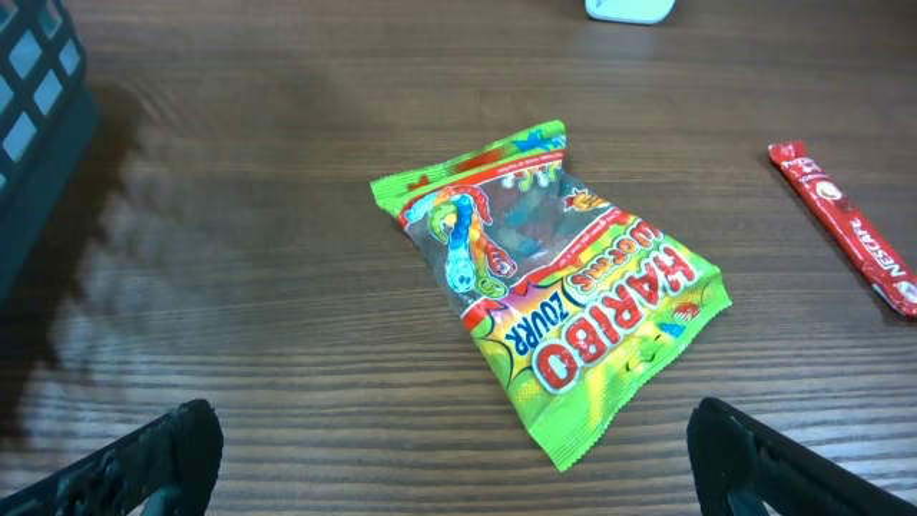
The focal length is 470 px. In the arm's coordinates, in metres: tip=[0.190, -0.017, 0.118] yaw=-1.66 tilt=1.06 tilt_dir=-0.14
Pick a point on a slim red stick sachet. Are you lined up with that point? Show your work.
Slim red stick sachet: at (877, 260)
Spot straight below the gripper: (427, 505)
Error right in the picture ≈ 0.291 m
Error up in the picture ≈ 0.147 m
Picture right, in the arm's axes = (cos(yaw), sin(yaw)) = (cos(-1.66), sin(-1.66)) = (-0.089, -0.996)
Picture up, in the arm's axes = (-sin(yaw), cos(yaw)) = (0.996, -0.089)
Move = error right × picture right + error up × picture up = 0.291 × (-0.089, -0.996) + 0.147 × (0.996, -0.089) = (0.121, -0.303) m
Target = tip + move = (0.190, -0.017) + (0.121, -0.303) = (0.311, -0.320) m
Distance to move = √(0.121² + (-0.303)²) = 0.326 m
Lined up (within 0.02 m)? 0.326 ≥ 0.02, so no
